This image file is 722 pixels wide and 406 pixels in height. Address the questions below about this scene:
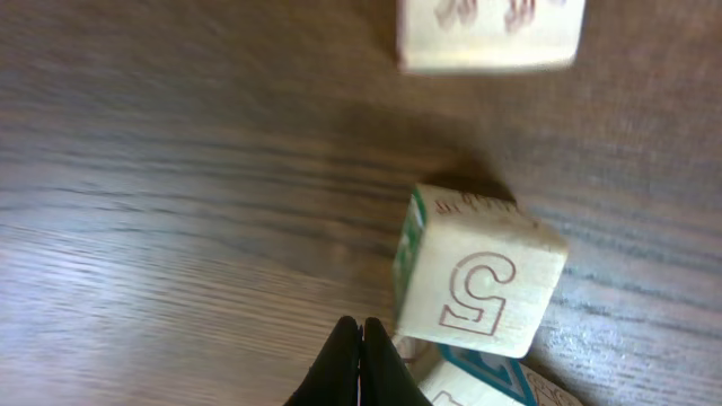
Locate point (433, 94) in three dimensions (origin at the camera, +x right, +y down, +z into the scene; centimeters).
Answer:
(2.0, -2.8, 9.6)

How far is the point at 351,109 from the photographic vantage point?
0.099 meters

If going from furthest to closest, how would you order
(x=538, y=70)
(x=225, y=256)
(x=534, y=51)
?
(x=225, y=256), (x=538, y=70), (x=534, y=51)

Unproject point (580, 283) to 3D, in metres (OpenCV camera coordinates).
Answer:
(0.067, 0.025, 0.109)

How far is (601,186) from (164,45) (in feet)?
0.410

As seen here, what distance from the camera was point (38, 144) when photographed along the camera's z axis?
10.7 cm

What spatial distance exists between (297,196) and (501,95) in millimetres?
62

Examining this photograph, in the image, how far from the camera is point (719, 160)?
96 mm

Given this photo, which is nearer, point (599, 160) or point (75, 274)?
point (599, 160)

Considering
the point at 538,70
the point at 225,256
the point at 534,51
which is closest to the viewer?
the point at 534,51

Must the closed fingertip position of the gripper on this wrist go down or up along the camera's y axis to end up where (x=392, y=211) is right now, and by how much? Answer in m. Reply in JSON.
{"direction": "up", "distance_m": 0.032}

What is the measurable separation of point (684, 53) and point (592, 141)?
0.028 m

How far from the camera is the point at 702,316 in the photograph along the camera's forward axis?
0.110m

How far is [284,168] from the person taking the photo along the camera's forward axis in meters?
0.105

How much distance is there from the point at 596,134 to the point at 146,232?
0.437 feet

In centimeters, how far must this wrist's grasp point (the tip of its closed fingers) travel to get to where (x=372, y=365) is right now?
2.8

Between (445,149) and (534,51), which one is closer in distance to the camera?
(534,51)

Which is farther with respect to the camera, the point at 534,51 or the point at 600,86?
the point at 600,86

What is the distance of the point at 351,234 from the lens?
0.109 metres

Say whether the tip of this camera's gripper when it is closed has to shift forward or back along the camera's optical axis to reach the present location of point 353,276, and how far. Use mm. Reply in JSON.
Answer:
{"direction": "forward", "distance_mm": 19}

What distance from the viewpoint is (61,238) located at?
11.6cm

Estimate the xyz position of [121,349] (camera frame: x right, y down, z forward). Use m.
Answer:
(-0.083, 0.052, 0.127)

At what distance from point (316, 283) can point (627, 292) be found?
0.094 meters

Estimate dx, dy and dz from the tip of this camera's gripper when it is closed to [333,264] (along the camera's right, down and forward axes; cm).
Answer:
(-0.7, -1.6, 1.8)

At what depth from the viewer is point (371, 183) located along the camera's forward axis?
0.342 ft

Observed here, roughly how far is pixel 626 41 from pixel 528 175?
39mm

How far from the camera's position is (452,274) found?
0.253 feet
